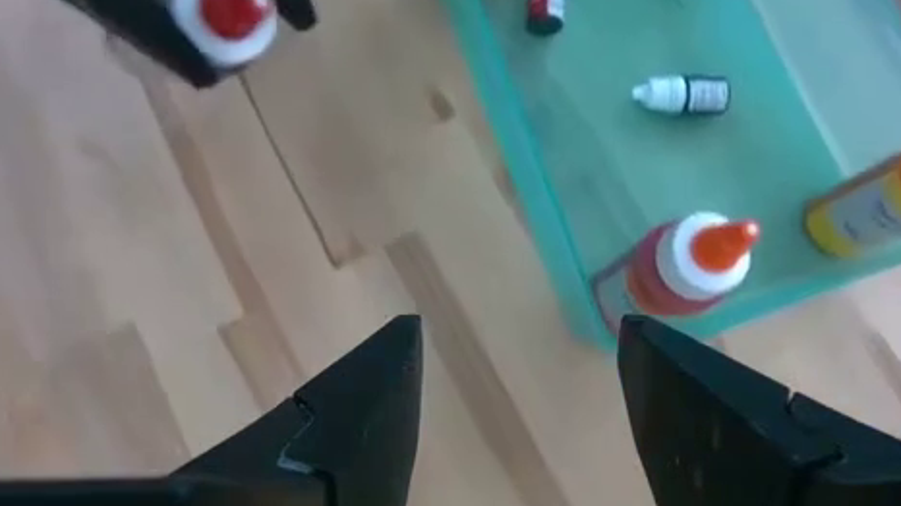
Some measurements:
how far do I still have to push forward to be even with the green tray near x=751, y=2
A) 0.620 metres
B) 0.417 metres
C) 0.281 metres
C
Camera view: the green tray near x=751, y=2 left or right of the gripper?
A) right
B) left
A
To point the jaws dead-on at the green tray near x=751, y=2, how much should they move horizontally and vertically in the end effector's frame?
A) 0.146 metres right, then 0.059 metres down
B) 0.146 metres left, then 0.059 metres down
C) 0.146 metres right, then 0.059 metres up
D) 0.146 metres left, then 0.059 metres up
C
